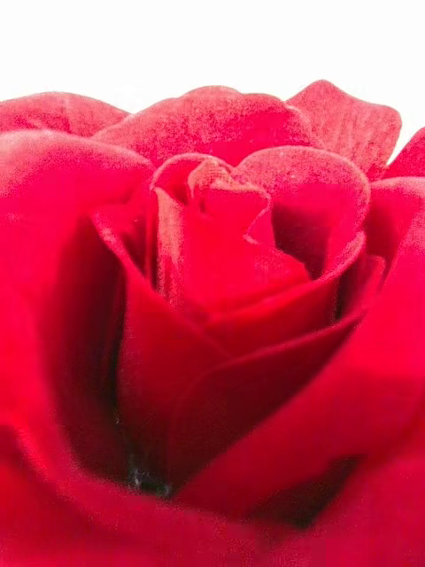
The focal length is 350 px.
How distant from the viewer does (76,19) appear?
23.1 centimetres

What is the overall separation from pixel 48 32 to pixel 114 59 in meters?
0.051

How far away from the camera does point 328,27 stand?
20.2cm

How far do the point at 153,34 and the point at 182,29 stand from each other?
20 millimetres

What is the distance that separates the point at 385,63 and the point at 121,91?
0.170m

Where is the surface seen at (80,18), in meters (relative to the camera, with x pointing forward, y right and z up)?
(0.230, -0.085, 0.178)

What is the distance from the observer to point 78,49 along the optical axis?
0.781 feet

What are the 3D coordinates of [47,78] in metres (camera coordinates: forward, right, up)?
(0.250, -0.117, 0.150)

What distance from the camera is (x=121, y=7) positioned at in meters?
0.222

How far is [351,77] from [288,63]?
1.57 inches

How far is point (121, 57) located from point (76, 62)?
3.5 cm

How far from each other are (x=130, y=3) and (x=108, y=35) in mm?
24

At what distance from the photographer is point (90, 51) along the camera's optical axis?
23.7cm

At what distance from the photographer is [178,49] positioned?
0.225 metres

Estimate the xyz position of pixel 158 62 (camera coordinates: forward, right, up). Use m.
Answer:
(0.230, -0.033, 0.148)

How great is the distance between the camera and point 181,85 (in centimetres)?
23.2

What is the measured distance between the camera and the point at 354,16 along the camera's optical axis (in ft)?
0.647

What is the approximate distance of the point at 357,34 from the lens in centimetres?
20.1
